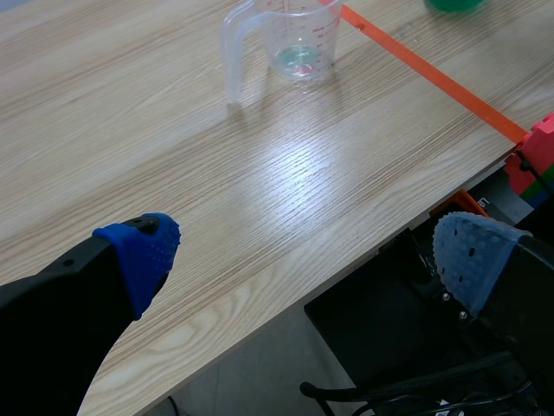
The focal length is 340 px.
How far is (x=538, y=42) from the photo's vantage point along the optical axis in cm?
37.6

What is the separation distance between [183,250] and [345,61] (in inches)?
10.86

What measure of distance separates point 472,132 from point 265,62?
23.7 cm

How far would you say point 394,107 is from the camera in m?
0.349

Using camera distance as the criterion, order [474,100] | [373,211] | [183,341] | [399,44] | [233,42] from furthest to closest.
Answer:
[399,44] > [474,100] > [233,42] > [373,211] > [183,341]

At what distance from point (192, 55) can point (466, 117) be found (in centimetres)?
32.0

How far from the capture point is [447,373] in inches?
15.85

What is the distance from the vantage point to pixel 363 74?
0.375 m

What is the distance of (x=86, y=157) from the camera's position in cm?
35.3

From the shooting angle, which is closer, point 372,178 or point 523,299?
point 523,299

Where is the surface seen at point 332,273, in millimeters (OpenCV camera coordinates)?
(43, 47, 275)

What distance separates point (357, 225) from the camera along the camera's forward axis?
11.51 inches

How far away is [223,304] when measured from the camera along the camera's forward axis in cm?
27.0

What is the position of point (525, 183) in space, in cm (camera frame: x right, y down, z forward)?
(23.6, -3.0, 32.3)

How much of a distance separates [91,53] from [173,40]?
10.9 centimetres

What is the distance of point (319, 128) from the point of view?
345 millimetres

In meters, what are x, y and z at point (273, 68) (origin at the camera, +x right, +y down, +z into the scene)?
(-0.006, -0.163, 0.376)

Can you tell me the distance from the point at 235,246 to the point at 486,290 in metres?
0.224

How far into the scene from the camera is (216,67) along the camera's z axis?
0.402 meters

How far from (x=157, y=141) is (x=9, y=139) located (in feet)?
0.568

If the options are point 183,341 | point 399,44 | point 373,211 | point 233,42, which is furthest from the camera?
point 399,44

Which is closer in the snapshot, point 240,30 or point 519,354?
point 519,354

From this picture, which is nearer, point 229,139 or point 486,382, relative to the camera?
point 229,139
